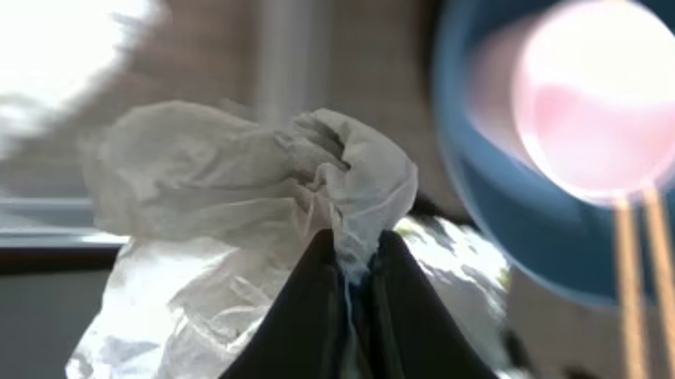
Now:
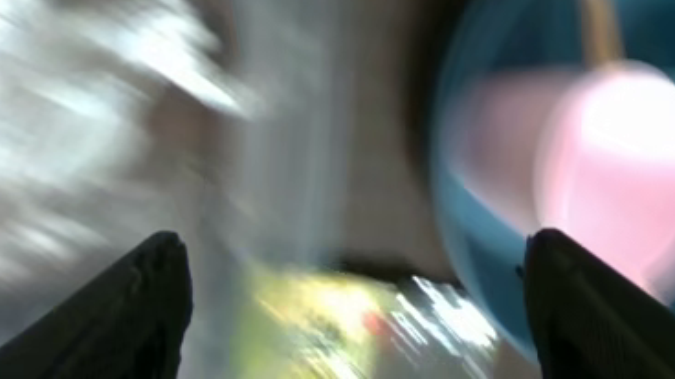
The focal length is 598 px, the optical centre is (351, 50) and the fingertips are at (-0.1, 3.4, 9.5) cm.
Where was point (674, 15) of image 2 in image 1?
out of view
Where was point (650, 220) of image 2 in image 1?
[637, 152]
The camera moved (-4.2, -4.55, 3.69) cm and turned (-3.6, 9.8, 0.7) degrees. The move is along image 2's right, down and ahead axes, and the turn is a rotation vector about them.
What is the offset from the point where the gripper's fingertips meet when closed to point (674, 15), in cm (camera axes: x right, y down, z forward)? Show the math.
Same point in image 1: out of view, so can't triangulate
Depth: about 30.0 cm
Right of the camera = (x - centre x) * depth / focal length = (674 - 351) * 30.0 / 598 = 16.2 cm
Down from the camera = (y - centre y) * depth / focal length = (15 - 50) * 30.0 / 598 = -1.8 cm
From the fingertips = (right, down, depth) - fingertips = (16.2, -1.8, 30.0) - (-0.1, 3.4, 9.5) = (16.3, -5.2, 20.5) cm
Would the fingertips close on that exact spot? no
